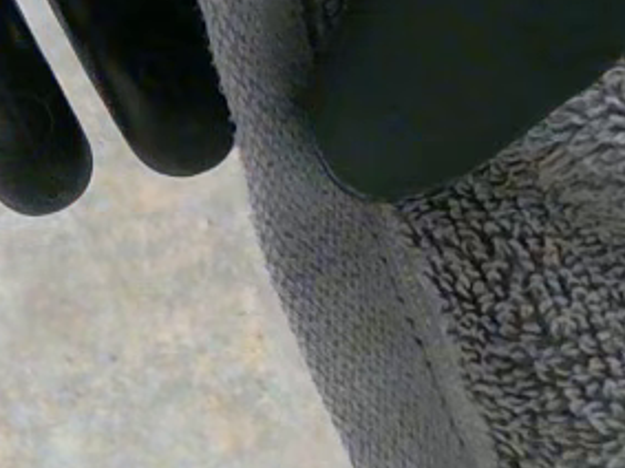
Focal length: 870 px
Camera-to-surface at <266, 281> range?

about 60.9 cm

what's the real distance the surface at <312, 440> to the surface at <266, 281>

about 11.6 cm

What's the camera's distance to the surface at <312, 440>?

about 61.4 cm

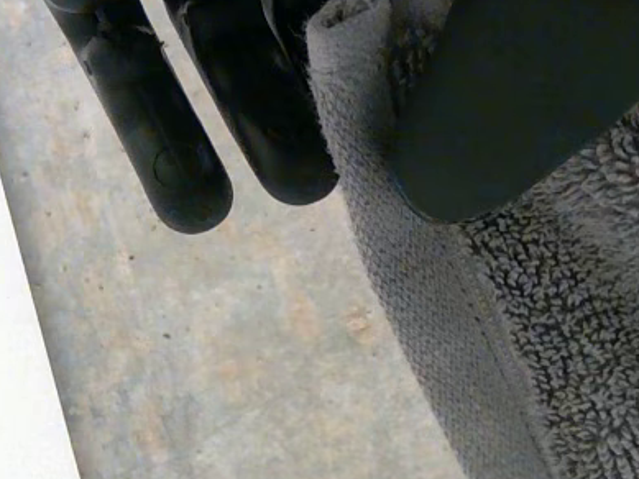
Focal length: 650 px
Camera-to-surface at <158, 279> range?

about 70.9 cm

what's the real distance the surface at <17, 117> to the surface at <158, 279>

about 24.9 cm

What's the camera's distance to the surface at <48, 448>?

about 64.6 cm

